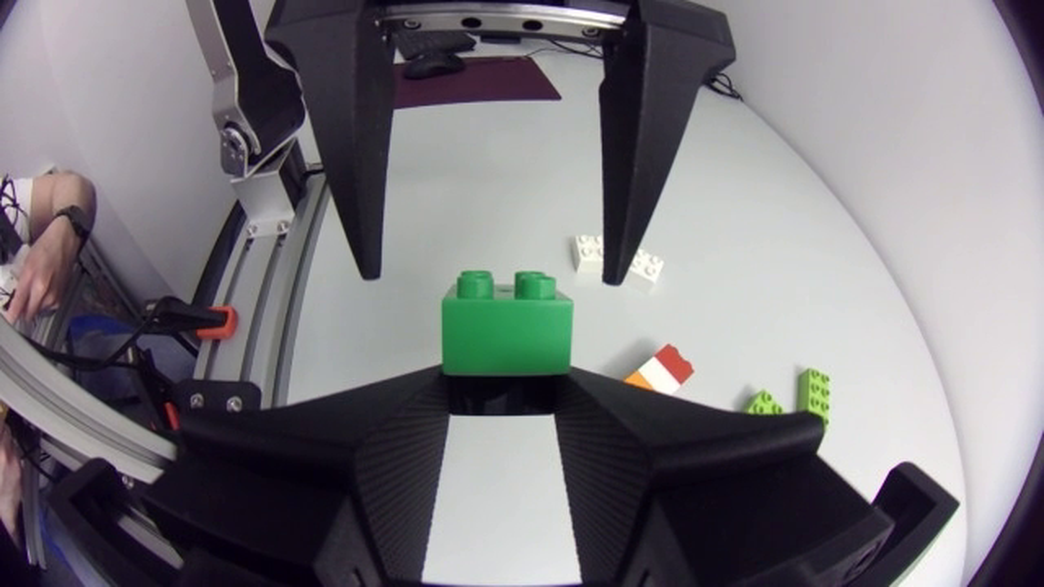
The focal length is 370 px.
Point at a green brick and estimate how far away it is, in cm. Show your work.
Location: (506, 320)
Endpoints: (442, 322), (571, 322)
Apparent span = 571 - 442 = 129 px
Actual span ≈ 3.2 cm
Depth = focal length · actual span / apparent span = 370 · 3.2 / 129 = 9.2 cm
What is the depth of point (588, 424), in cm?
6.6
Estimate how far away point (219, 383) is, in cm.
20.3
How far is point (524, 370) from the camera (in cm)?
9.1
